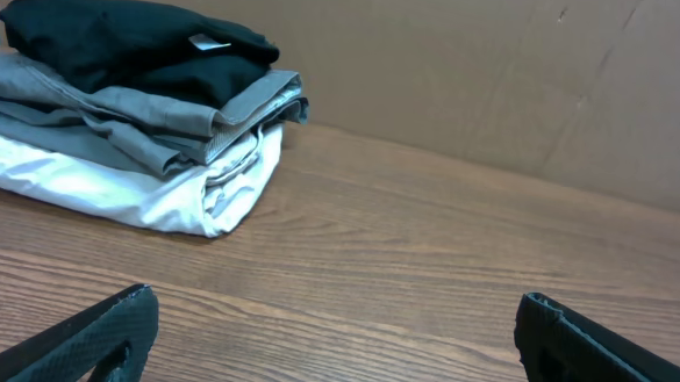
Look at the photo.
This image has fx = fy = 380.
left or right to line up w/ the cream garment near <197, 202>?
Confirmed: left.
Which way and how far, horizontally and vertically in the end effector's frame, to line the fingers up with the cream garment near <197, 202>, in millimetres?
To line the gripper up with the cream garment near <197, 202> in its own frame, it should move 122 millimetres to the left and 92 millimetres down.
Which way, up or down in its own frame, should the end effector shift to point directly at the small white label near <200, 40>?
For pointing at the small white label near <200, 40>, the required vertical shift in the tool frame is up.
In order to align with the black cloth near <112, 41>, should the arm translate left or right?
Going by the photo, left.
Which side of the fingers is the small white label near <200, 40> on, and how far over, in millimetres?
Roughly 134 millimetres to the left for the small white label near <200, 40>.
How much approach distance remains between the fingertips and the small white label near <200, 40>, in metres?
Close to 0.311 metres.
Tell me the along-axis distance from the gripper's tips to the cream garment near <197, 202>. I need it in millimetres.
Roughly 208 millimetres ahead of the tips.
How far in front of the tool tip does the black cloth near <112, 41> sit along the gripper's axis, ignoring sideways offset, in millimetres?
250 millimetres forward.
